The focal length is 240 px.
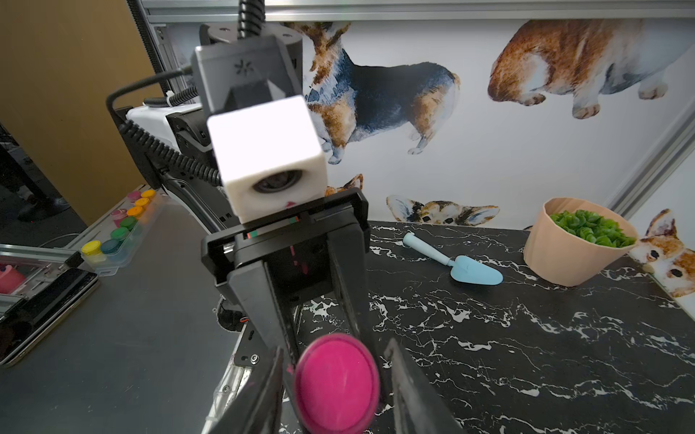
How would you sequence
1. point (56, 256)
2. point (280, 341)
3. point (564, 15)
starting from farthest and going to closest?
1. point (56, 256)
2. point (564, 15)
3. point (280, 341)

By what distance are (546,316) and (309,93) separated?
0.600 meters

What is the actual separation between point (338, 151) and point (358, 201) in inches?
17.96

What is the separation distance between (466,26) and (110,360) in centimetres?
78.7

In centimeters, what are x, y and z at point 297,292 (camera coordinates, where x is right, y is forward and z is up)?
(-2.5, 15.5, -4.3)

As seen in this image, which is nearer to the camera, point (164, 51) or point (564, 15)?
point (564, 15)

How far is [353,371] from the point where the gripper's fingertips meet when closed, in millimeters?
15

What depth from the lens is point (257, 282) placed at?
0.399 feet

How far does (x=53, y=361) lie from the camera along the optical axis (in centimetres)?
39.0

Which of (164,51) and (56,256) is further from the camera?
(56,256)

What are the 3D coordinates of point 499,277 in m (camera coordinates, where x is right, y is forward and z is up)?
(0.311, 0.466, -0.103)

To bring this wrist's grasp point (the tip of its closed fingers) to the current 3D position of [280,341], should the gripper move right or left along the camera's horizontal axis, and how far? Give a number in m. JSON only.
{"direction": "left", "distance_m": 0.027}

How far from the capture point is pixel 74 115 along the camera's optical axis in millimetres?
758

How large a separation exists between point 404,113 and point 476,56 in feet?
0.488

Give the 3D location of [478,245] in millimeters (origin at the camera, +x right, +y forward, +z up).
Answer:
(324, 558, -54)

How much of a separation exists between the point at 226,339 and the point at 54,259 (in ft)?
1.490

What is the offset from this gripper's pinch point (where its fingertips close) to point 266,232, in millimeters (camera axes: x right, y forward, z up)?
(-40, 41, 44)

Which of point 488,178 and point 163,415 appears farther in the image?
point 488,178

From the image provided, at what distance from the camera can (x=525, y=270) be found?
1.658 ft

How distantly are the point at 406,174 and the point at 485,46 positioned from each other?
265mm

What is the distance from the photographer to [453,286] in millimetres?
483

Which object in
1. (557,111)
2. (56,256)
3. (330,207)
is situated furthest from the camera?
(56,256)

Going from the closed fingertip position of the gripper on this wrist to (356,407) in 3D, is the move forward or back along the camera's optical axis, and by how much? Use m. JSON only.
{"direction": "back", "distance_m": 0.018}

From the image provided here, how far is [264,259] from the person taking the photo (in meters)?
0.128

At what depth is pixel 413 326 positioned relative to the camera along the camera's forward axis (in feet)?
1.400

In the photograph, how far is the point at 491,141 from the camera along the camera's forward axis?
52.3 cm

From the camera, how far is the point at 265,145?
0.066 m
